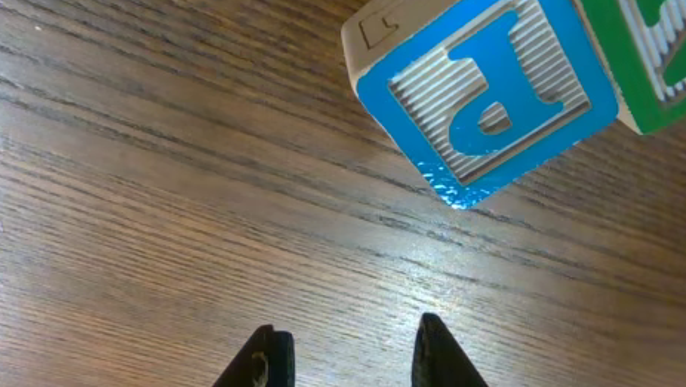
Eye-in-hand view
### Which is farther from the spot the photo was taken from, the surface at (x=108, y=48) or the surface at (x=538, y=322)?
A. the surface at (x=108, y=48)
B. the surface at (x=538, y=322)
B

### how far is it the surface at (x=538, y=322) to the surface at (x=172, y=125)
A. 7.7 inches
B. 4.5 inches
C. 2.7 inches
B

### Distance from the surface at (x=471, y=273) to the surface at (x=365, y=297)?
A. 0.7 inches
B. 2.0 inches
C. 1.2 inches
C

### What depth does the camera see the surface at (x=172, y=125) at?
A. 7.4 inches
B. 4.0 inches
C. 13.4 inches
B

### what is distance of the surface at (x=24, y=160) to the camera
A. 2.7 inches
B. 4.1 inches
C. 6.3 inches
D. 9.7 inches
B

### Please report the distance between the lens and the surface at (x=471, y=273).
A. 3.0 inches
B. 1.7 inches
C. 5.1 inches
C

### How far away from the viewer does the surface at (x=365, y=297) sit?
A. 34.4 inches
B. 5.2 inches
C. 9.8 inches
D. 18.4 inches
B

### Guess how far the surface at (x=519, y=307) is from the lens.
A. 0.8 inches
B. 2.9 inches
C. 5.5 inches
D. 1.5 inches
C

